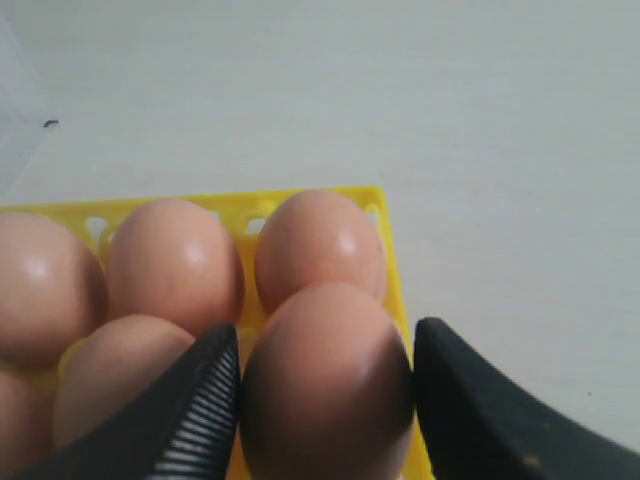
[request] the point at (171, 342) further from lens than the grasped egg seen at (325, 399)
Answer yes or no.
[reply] yes
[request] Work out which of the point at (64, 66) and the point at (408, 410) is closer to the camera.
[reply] the point at (408, 410)
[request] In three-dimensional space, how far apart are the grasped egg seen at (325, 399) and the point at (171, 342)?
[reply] approximately 5 centimeters
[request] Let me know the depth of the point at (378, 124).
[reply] approximately 27 centimeters
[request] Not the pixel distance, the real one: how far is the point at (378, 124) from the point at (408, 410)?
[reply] approximately 19 centimeters
